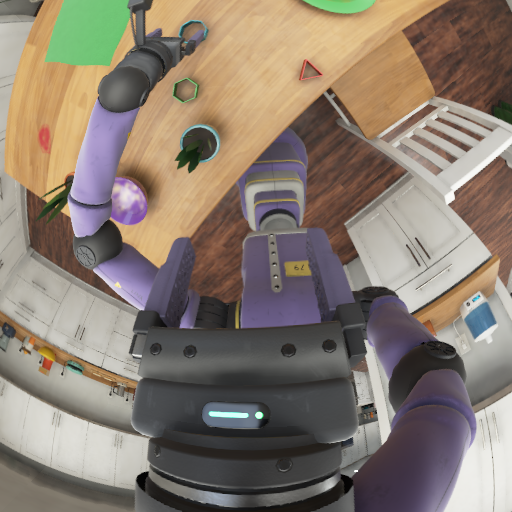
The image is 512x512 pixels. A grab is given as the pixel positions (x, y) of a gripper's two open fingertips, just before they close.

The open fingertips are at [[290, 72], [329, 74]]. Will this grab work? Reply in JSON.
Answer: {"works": true}

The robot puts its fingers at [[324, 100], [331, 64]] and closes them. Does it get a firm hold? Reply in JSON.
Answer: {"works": false, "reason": "misses"}

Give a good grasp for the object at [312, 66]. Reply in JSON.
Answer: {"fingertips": [[303, 89], [309, 52]]}

